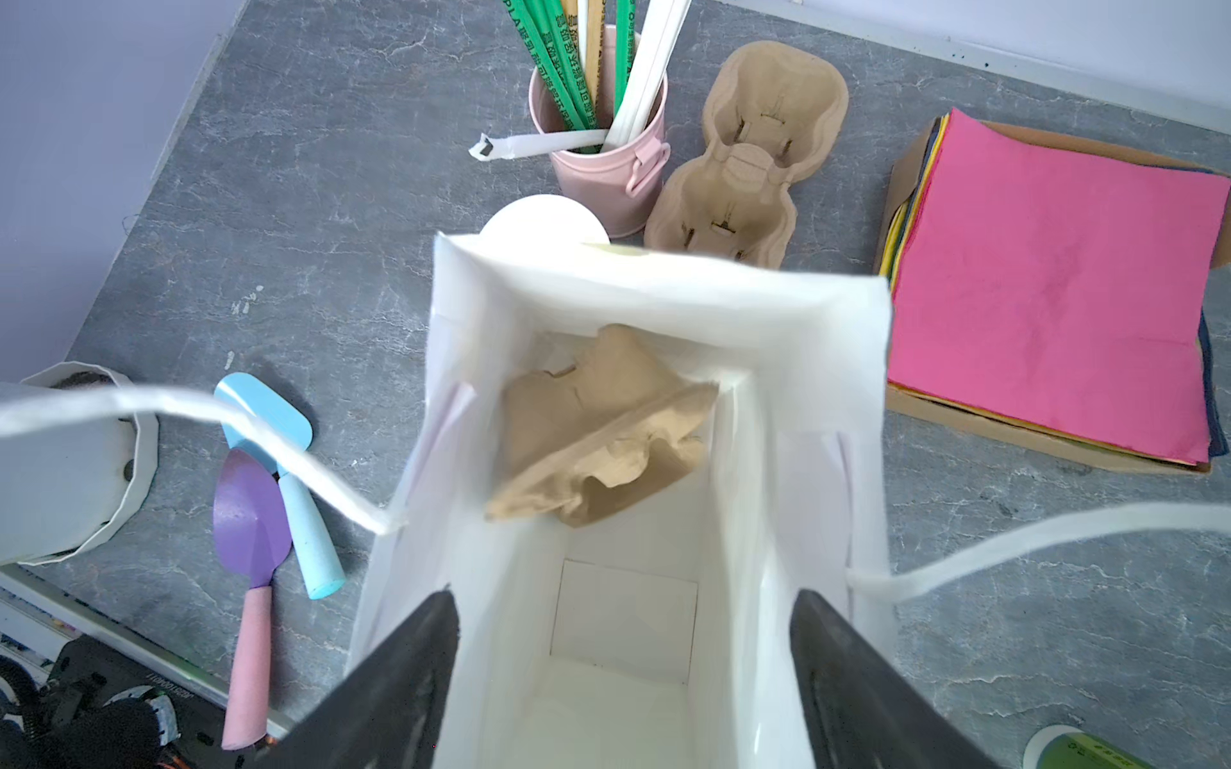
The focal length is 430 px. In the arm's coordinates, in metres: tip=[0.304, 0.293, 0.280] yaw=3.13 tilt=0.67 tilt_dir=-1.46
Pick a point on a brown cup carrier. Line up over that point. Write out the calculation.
Brown cup carrier: at (776, 102)
Going straight down, the gripper lands at: (647, 502)
Error right in the image ~ 0.116 m
Error up in the image ~ 0.318 m
Image right, in the arm's axes = (cos(yaw), sin(yaw)) = (cos(3.13), sin(3.13)) = (-1.000, 0.012)
Image up, in the arm's axes = (-sin(yaw), cos(yaw)) = (-0.012, -1.000)
Move = error right * image right + error up * image up = 0.116 * (-1.000, 0.012) + 0.318 * (-0.012, -1.000) = (-0.120, -0.317) m
Target = tip + move = (0.304, 0.293) + (-0.120, -0.317) = (0.184, -0.024) m
Distance to move = sqrt((-0.120)**2 + (-0.317)**2) = 0.339 m
Already lined up (within 0.02 m)? 0.339 >= 0.02, so no
